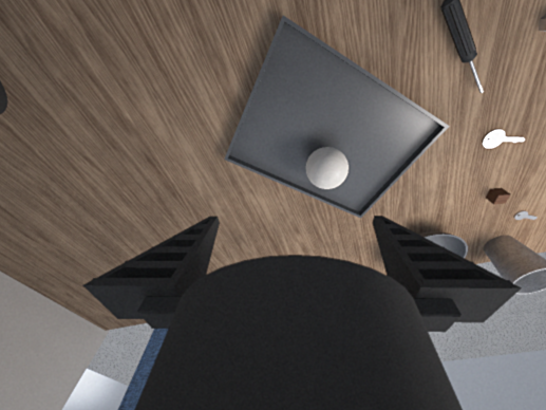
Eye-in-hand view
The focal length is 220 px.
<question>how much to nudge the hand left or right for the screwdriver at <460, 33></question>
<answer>Probably 17.2 centimeters right.</answer>
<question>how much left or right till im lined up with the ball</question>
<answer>Roughly 4.1 centimeters right for the ball.</answer>
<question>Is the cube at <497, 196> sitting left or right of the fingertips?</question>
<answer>Right for the cube at <497, 196>.</answer>
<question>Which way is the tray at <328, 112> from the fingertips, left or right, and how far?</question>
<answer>Roughly 4.5 centimeters right.</answer>
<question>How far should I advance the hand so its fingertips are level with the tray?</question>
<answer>I'd say 20.1 centimeters.</answer>
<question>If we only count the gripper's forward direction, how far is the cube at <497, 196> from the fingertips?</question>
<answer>19.2 centimeters more.</answer>
